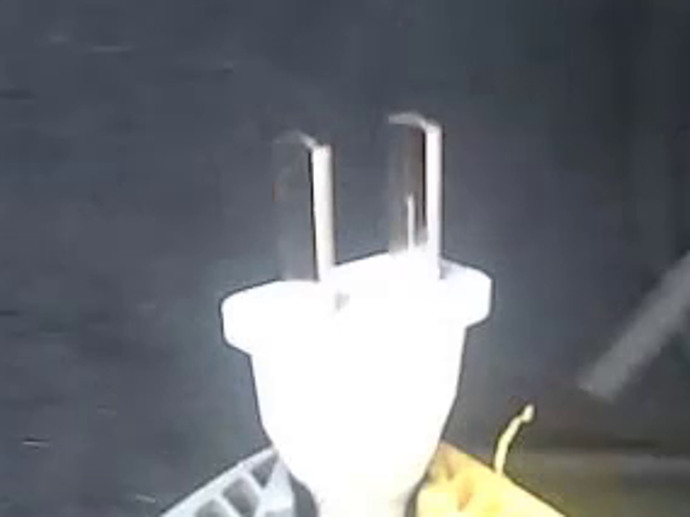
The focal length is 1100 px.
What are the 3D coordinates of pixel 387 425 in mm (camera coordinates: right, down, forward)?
(4, 18, 117)

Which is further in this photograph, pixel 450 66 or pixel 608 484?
pixel 608 484

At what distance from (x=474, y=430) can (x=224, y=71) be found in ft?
0.244

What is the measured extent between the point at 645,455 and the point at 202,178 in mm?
91

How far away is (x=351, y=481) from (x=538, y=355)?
72mm

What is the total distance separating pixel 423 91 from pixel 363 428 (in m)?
0.067

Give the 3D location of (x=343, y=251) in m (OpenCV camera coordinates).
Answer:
(0.000, -0.001, 0.179)

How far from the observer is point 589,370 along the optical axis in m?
0.184

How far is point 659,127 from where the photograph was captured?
16.7cm

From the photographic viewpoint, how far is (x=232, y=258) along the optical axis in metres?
0.181

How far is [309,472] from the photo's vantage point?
0.391 ft

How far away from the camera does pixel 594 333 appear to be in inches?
7.14

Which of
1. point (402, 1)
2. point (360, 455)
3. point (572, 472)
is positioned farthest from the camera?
point (572, 472)

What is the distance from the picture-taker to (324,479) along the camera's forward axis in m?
0.119

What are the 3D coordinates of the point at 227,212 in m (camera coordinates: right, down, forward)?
(-0.019, -0.007, 0.178)

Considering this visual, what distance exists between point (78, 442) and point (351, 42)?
8.6 cm

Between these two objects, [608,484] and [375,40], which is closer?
[375,40]

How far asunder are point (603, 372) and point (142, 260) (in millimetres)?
79

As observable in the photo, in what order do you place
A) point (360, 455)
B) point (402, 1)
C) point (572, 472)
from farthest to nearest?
point (572, 472)
point (402, 1)
point (360, 455)

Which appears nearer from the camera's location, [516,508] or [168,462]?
[516,508]

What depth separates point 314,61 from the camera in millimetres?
166

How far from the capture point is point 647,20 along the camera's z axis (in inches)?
6.33

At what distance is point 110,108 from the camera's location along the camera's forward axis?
0.564ft
